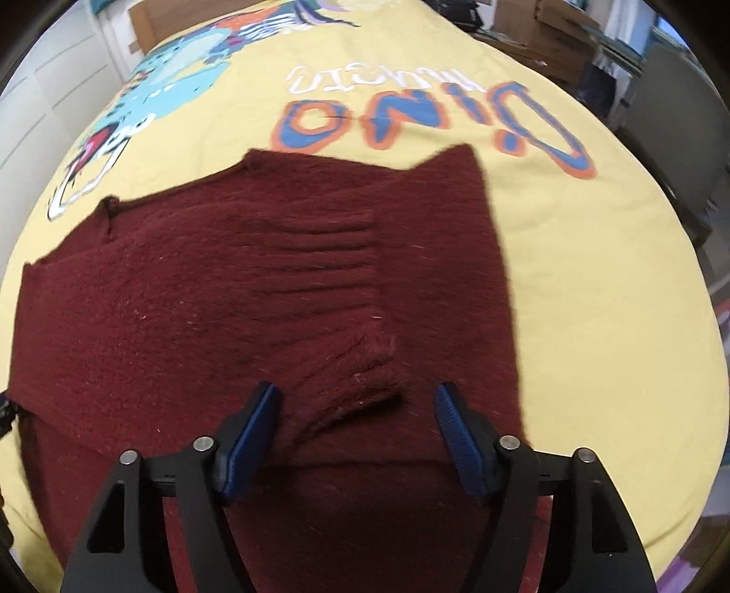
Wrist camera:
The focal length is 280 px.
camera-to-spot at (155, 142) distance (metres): 0.25
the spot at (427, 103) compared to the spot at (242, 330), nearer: spot at (242, 330)
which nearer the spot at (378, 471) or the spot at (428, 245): spot at (378, 471)
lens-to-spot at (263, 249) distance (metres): 0.15
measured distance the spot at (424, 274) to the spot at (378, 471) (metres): 0.10
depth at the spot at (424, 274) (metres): 0.13
